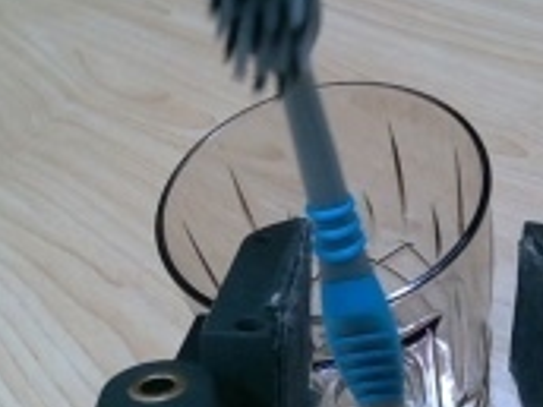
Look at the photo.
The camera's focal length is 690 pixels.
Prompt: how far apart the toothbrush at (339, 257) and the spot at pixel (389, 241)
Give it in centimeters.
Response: 11.2 cm

